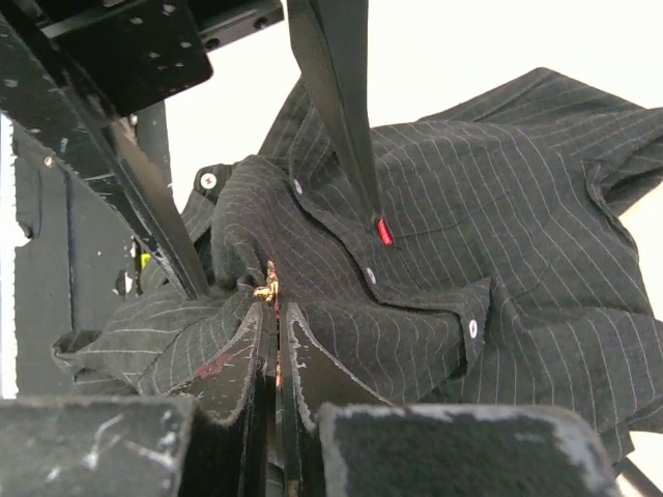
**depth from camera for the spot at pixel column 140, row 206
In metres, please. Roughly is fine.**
0.13 m

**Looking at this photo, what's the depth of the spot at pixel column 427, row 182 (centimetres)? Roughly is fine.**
35 cm

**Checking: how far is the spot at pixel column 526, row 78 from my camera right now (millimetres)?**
415 mm

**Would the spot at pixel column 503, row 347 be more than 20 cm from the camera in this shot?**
Yes

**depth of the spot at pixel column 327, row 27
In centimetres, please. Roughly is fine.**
12 cm

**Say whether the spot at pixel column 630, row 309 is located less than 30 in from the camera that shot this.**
Yes

